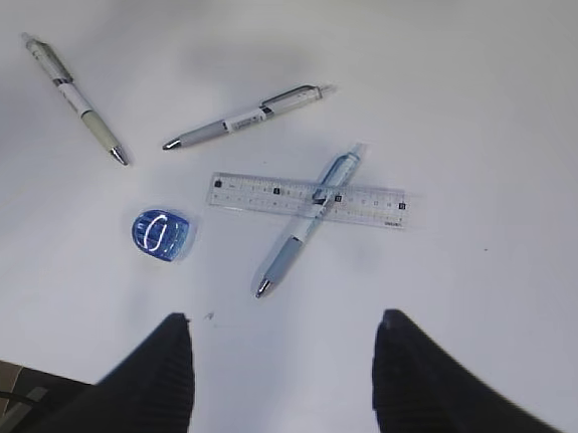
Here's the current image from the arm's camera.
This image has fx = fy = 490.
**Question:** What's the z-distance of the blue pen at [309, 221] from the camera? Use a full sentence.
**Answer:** From the look of it, the blue pen at [309, 221] is 390 mm from the camera.

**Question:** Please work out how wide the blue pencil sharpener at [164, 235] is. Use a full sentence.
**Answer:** A gripper closing on the blue pencil sharpener at [164, 235] needs an opening of about 44 mm.

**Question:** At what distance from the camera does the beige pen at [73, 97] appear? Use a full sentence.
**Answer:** From the look of it, the beige pen at [73, 97] is 414 mm from the camera.

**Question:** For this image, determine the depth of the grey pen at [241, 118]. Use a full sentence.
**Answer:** The grey pen at [241, 118] appears at a camera distance of 404 mm.

